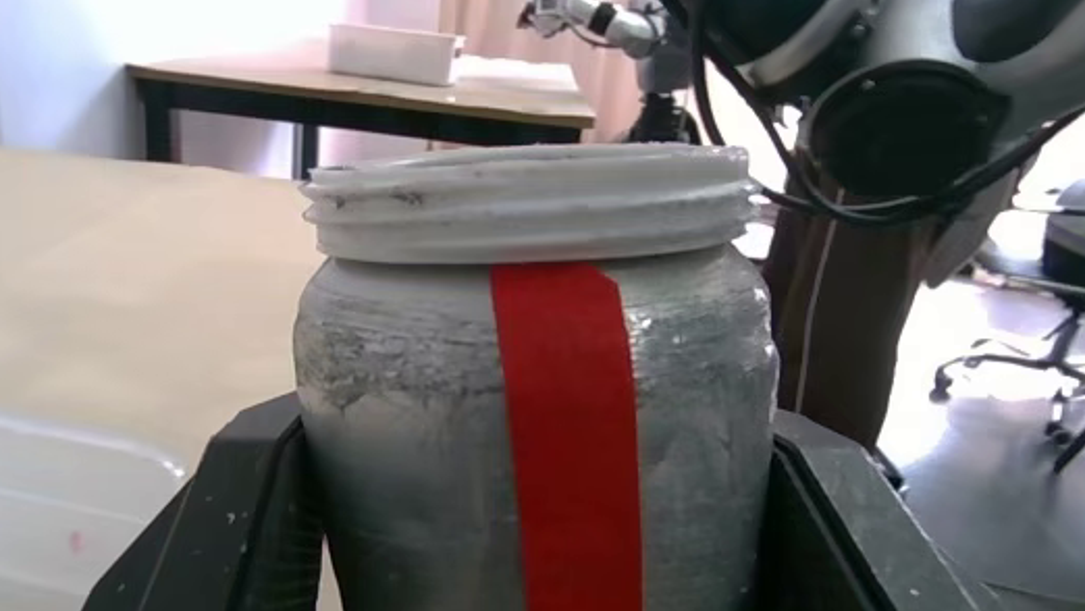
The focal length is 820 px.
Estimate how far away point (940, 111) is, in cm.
31.4
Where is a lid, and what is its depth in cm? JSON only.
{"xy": [610, 200], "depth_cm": 6.7}
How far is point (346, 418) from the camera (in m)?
0.073
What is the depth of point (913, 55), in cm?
31.0
